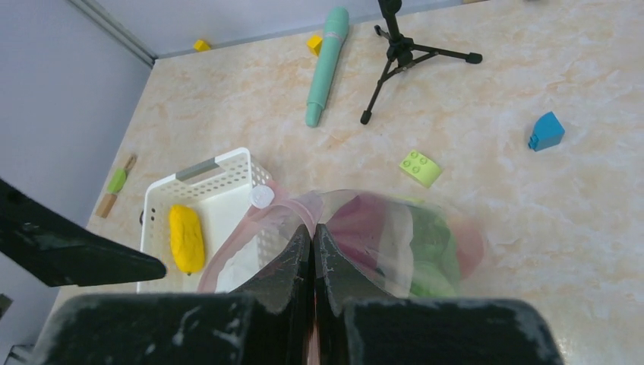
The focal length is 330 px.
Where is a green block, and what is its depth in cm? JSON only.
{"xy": [419, 166], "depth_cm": 45.0}
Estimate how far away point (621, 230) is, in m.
0.35
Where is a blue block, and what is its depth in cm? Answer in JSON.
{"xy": [548, 131], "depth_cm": 39.1}
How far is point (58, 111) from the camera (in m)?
0.72
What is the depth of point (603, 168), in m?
0.38
